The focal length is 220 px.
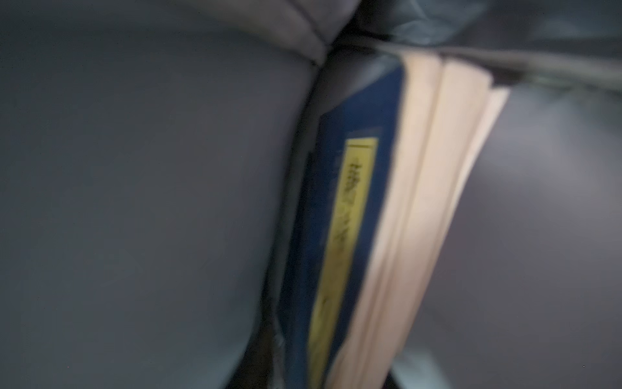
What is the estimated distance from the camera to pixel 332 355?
7.0 cm

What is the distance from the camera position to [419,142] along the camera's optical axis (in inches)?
2.22

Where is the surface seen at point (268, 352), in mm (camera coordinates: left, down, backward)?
(14, 51, -75)

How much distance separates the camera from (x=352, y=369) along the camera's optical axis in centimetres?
6.2

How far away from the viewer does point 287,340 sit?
7.8 cm

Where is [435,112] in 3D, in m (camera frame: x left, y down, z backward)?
(-0.032, -0.020, -0.055)

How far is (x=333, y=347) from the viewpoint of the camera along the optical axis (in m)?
0.070

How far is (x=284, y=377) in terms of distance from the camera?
0.210 ft

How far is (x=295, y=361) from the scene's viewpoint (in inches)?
3.53

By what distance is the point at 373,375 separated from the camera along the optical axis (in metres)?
0.062

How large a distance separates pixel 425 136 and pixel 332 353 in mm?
67

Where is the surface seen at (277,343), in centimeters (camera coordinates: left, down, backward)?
(1.5, 6.7, -10.5)

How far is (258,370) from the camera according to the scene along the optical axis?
69 mm
